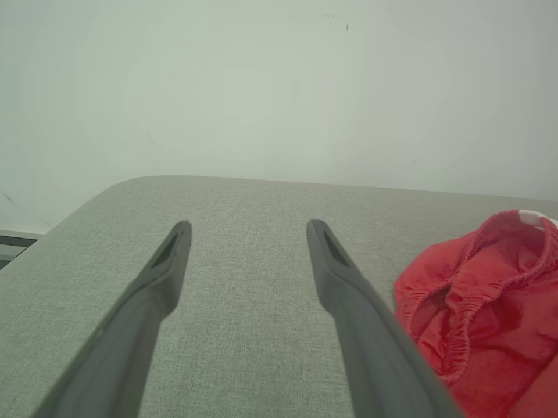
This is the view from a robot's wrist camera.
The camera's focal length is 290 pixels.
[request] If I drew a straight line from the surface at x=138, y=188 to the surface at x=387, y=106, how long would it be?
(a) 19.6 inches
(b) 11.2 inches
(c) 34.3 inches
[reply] a
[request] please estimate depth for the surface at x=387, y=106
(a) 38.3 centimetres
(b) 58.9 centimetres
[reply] b
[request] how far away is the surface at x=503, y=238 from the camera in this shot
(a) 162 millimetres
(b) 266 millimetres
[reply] b
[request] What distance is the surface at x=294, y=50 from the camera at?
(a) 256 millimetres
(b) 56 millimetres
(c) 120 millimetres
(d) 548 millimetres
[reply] d
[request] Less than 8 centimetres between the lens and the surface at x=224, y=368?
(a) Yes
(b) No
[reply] b
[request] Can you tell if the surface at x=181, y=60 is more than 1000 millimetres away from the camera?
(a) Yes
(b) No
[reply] b
